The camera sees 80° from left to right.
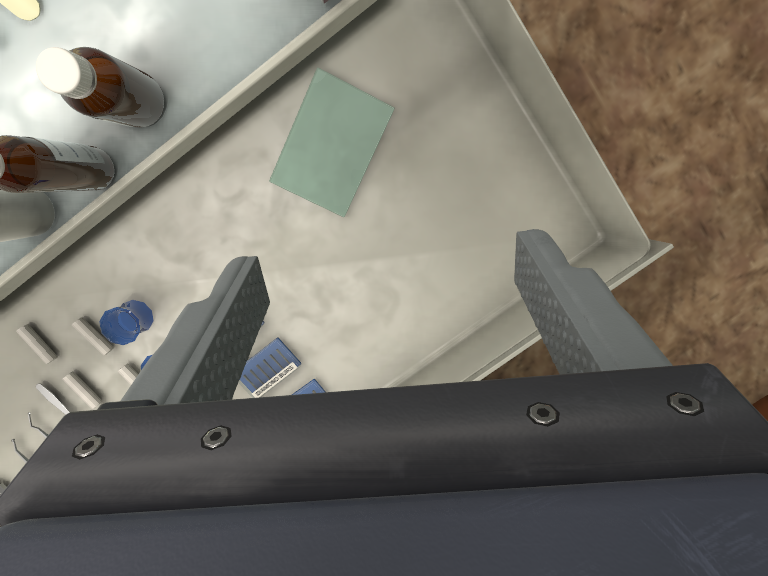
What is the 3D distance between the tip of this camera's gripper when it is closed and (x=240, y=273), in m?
0.050

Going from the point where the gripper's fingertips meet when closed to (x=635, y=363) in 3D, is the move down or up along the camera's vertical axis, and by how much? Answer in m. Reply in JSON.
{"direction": "down", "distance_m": 0.022}

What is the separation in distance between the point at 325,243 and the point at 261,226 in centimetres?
5.8

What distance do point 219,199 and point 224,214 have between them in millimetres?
13

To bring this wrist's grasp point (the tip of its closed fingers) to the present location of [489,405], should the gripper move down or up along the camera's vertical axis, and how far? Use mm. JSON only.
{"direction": "down", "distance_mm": 25}

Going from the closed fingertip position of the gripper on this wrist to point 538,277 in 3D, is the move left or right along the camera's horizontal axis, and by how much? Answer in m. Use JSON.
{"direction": "right", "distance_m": 0.044}

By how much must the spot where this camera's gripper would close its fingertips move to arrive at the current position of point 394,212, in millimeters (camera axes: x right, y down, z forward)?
(8, -60, 245)

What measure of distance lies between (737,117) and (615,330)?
1355 mm

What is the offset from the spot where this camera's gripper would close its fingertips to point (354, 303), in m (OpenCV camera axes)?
(-0.029, 0.021, 0.262)

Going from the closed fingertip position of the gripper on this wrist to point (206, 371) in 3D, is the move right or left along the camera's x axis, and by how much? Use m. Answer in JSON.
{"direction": "left", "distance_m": 0.045}

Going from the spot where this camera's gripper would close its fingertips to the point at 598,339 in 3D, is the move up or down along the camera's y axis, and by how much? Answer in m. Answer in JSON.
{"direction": "down", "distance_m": 0.019}

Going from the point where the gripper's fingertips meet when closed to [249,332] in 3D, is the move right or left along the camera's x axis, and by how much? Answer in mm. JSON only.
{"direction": "left", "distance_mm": 44}

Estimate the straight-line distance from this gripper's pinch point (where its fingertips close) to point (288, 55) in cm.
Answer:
17.3

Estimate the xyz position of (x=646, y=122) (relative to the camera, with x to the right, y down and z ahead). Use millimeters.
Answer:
(629, -397, 1103)

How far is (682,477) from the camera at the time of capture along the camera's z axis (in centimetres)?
6.1

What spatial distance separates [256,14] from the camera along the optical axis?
0.906 feet

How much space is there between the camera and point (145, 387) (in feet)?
0.341

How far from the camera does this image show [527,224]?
1.371 ft

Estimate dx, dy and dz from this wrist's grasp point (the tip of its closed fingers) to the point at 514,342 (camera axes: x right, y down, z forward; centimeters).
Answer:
(10.4, 5.1, 20.9)

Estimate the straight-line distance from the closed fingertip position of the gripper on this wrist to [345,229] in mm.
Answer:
253
